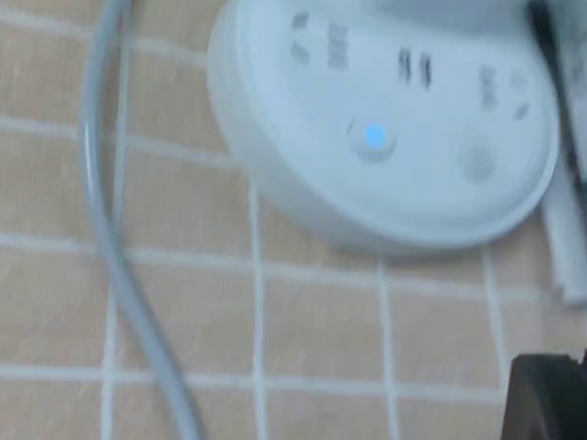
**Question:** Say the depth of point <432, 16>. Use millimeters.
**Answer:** 334 millimeters

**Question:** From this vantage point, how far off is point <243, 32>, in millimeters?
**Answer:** 298 millimeters

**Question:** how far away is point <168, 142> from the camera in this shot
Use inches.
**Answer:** 11.8 inches

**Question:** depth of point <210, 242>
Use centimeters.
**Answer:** 29.1 centimeters

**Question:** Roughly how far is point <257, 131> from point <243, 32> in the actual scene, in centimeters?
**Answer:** 3.8 centimeters

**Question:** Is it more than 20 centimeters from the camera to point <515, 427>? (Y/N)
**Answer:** N

